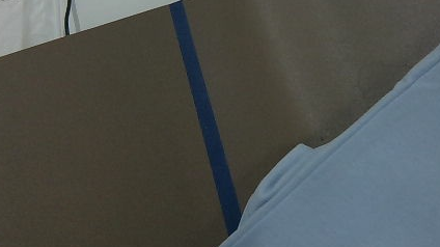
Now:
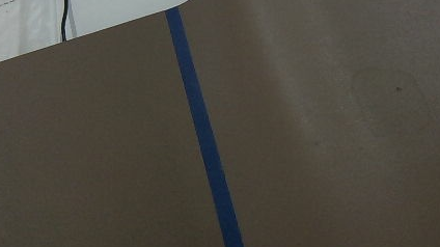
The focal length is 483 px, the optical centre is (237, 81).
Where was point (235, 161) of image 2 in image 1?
[239, 155]
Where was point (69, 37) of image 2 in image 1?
[72, 31]
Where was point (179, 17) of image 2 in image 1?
[183, 11]
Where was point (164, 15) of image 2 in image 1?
[168, 8]
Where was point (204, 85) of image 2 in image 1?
[209, 79]
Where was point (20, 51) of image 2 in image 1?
[23, 45]
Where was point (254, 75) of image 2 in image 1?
[259, 69]
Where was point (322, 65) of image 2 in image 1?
[327, 60]
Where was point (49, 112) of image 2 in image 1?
[52, 106]
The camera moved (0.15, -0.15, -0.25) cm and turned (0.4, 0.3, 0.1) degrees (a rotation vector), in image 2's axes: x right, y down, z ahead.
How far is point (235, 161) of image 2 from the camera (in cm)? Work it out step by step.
Match in image 1: (239, 155)
Lens distortion: small
With the camera's turn undone = (239, 155) rotated by (-0.4, -0.3, -0.1) degrees = (237, 158)
Disparity in y = 158 - 161 = -3 px, too small to triangulate
Depth ≈ 28.6 cm
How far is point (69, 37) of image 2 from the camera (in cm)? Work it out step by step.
Match in image 1: (72, 31)
Lens distortion: small
With the camera's turn undone = (72, 31) rotated by (-0.4, -0.3, -0.1) degrees = (69, 35)
Disparity in y = 35 - 37 = -2 px, too small to triangulate
Depth ≈ 48.9 cm
